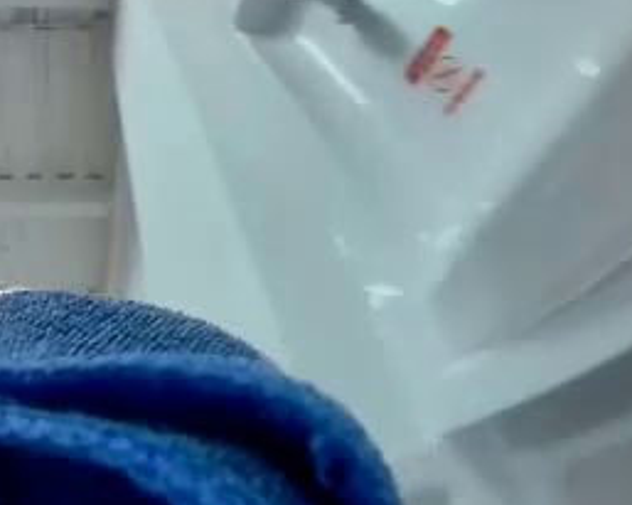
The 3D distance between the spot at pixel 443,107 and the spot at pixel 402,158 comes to 3cm.
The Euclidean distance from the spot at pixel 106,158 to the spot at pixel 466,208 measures 295cm.
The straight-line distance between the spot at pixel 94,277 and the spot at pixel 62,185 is 121cm.
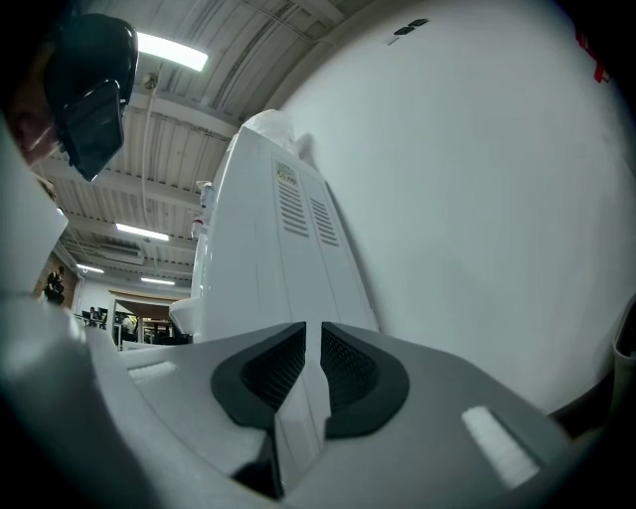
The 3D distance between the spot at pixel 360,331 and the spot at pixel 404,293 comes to 18cm.
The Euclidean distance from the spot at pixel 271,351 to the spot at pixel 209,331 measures 7cm.
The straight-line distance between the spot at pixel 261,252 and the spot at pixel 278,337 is 10cm.
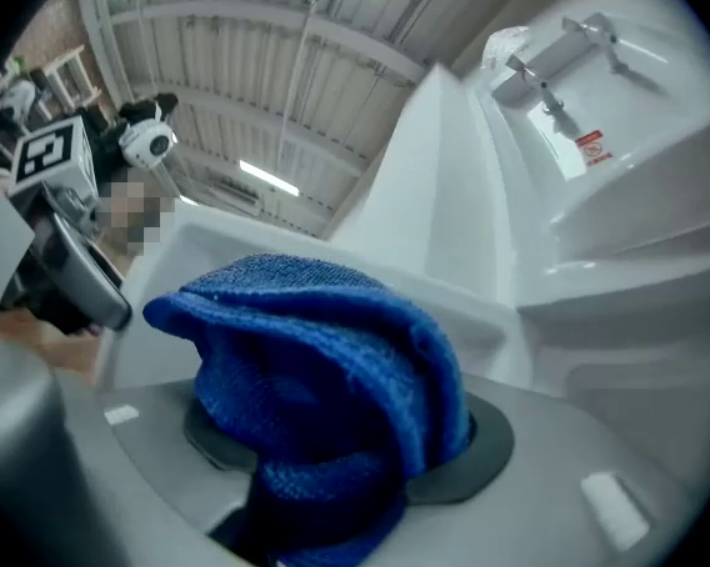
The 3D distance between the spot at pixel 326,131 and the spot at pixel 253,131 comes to 128cm.
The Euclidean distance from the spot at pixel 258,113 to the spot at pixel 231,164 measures 151cm.
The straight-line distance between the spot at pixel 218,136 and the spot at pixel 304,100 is 194cm.
